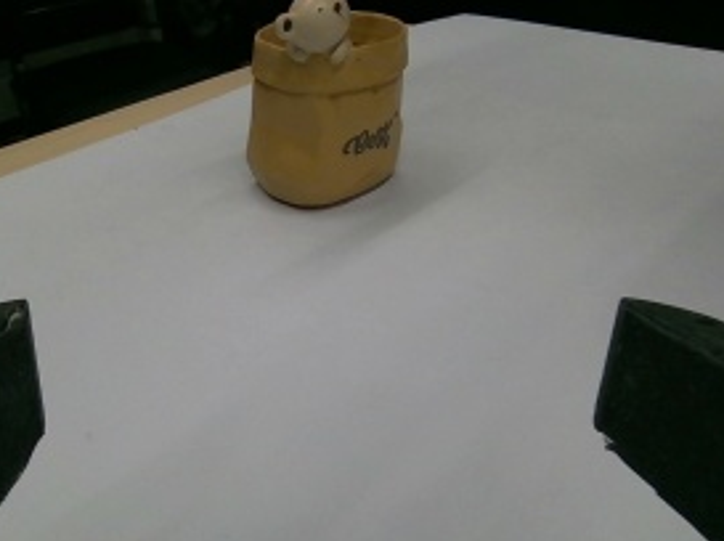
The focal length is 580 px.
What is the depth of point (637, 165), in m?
0.321
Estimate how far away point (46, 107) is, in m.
1.071
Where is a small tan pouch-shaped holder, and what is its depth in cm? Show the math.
Location: (327, 120)
Edges: (252, 100), (398, 109)
Size in pixels = sqrt((398 - 252)**2 + (109 - 100)**2) = 146 px
Physical size ~ 7.3 cm
Distance = focal length * physical size / size in pixels = 580 * 7.3 / 146 = 29.0 cm
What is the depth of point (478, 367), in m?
0.209
